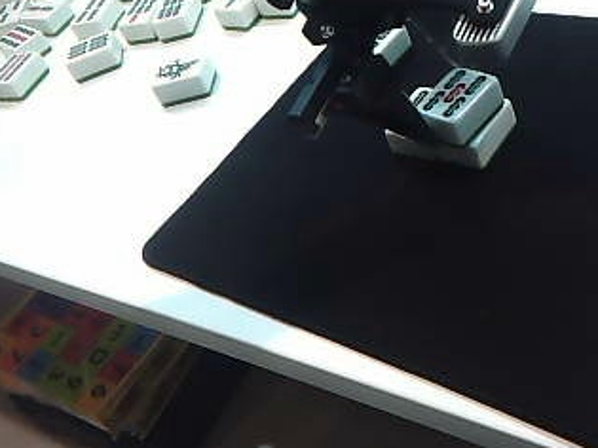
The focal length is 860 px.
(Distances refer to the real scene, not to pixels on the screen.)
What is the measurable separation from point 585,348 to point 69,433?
1372 mm

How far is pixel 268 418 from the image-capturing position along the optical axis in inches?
57.74

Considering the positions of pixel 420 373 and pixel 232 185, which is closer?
pixel 420 373

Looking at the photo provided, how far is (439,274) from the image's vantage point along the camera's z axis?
46.4 cm

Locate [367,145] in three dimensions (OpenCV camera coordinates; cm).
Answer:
(4.5, -5.2, 56.2)

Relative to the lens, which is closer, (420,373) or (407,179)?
(420,373)

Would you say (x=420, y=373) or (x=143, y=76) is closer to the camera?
(x=420, y=373)

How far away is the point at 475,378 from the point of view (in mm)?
412

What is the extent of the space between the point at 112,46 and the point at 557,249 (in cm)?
47.2

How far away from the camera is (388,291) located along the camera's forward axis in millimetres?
470

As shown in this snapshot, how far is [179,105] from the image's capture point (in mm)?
692

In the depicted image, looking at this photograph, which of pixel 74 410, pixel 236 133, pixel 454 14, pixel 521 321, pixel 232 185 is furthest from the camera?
pixel 74 410

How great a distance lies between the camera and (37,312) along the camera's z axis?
1555mm

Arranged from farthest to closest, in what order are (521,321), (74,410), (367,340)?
(74,410)
(367,340)
(521,321)

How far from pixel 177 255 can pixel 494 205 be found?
0.680ft

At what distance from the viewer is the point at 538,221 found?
1.509ft

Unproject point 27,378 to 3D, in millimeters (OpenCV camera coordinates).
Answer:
(-432, 246, 1448)

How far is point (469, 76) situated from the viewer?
0.500 m

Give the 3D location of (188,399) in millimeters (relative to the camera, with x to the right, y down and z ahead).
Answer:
(-178, 285, 1451)

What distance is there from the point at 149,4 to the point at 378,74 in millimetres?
409

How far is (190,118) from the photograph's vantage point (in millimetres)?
673

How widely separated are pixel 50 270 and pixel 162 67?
0.189m

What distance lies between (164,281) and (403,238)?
0.160 metres
